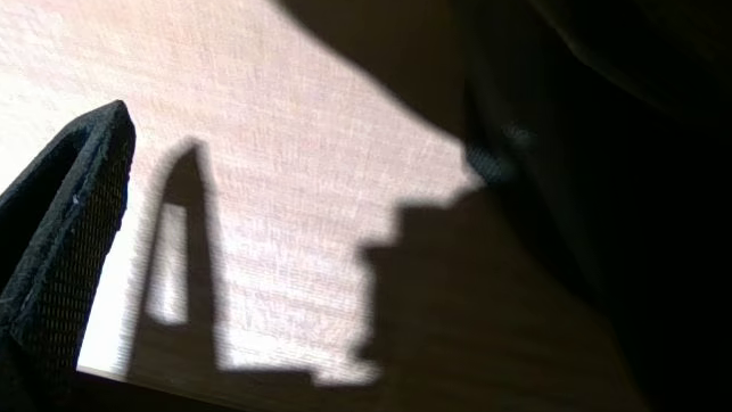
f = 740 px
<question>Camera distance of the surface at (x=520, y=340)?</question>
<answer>~14cm.</answer>
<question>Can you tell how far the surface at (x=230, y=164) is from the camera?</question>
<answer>~14cm.</answer>
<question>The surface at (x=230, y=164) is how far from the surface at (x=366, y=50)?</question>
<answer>~4cm.</answer>
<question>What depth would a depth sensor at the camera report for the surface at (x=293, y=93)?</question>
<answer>~15cm.</answer>
